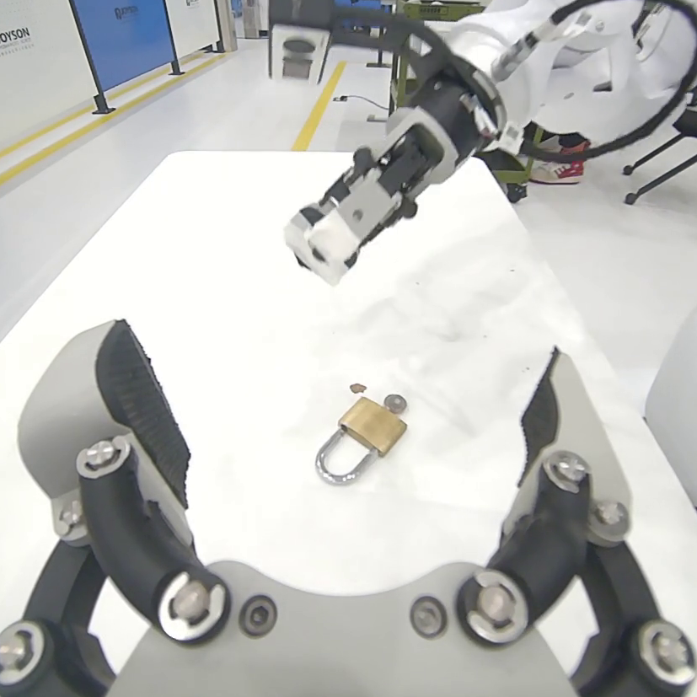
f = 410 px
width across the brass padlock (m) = 0.042
